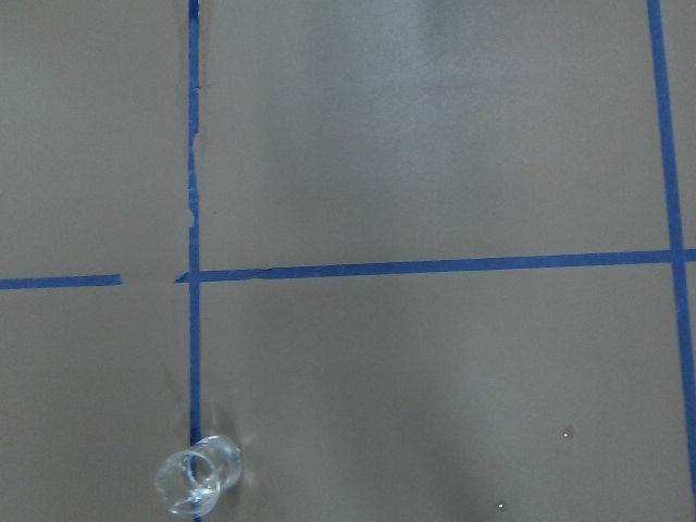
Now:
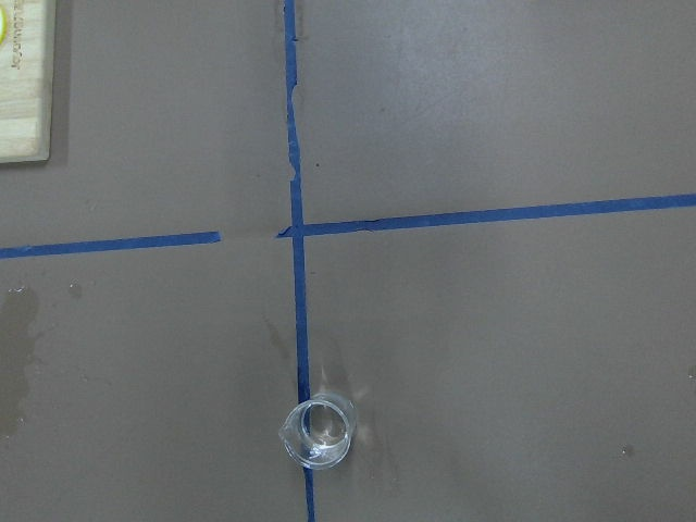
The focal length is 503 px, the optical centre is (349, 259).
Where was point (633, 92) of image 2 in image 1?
[520, 150]
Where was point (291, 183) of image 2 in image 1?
[190, 229]
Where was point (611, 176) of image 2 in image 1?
[495, 233]
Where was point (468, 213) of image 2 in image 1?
[357, 265]
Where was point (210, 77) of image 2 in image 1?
[116, 122]
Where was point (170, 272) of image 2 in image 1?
[72, 313]
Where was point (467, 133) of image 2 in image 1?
[359, 185]
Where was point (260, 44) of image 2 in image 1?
[165, 90]
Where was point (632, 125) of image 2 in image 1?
[518, 182]
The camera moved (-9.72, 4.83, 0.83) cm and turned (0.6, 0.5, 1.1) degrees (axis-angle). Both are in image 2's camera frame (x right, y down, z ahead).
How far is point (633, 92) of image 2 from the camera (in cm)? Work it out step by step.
Match in image 1: (520, 150)
Lens distortion: small
With the camera's turn undone = (520, 150) rotated by (-0.6, -0.5, -1.1) degrees = (513, 153)
Disparity in x = 513 − 633 = -120 px
Pixels from centre = 513 − 349 = 164 px
Depth = (focal length × move right − pixels from centre × move ahead) / disparity = (503 × (-9.72) − 164 × 0.83) / (-120) = (-4889.16 − 136.12) / (-120) = -5025.28 / (-120) = 41.9 cm
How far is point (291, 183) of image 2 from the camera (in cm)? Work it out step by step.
Match in image 1: (190, 229)
Lens distortion: small
With the camera's turn undone = (190, 229) rotated by (-0.6, -0.5, -1.1) degrees = (185, 237)
Disparity in x = 185 − 291 = -106 px
Pixels from centre = 185 − 349 = -164 px
Depth = (focal length × move right − pixels from centre × move ahead) / disparity = (503 × (-9.72) − (-164) × 0.83) / (-106) = (-4889.16 − (-136.12)) / (-106) = -4753.04 / (-106) = 44.8 cm
